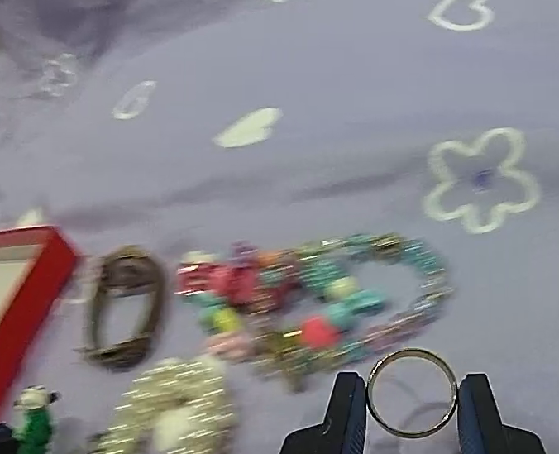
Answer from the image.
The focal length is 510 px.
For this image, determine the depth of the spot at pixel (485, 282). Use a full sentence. From where the picture was taken, the spot at pixel (485, 282) is about 15.9 cm away.
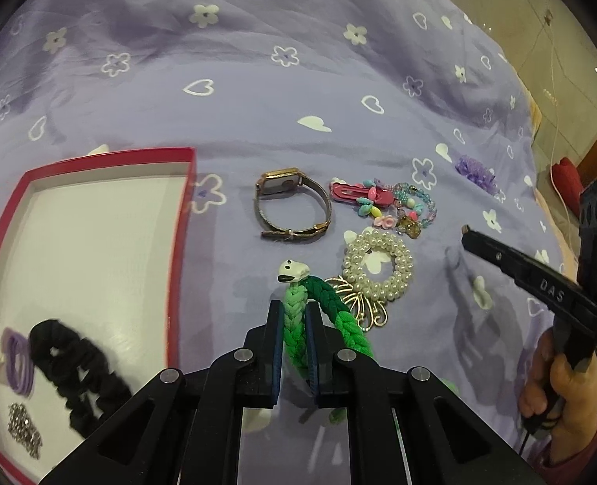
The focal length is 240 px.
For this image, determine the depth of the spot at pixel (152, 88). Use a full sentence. From where the picture was taken, the spot at pixel (152, 88) is about 20.8 cm away.
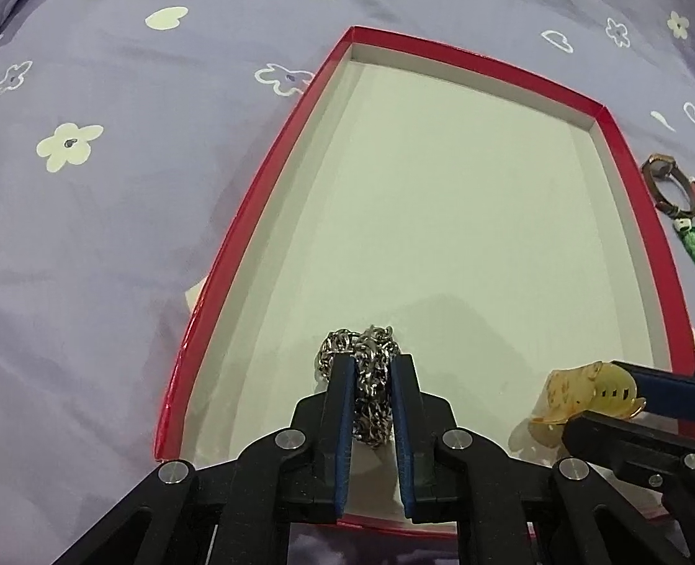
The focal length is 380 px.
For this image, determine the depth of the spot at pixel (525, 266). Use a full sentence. From where the picture was taken, the spot at pixel (525, 266) is about 17.3 cm away.
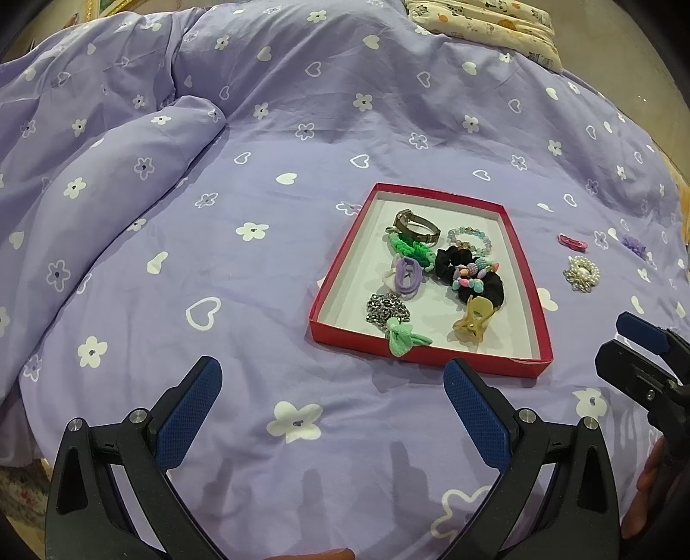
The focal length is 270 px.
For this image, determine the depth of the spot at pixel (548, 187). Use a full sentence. From where the picture was taken, the spot at pixel (548, 187) is about 41.4 cm away.
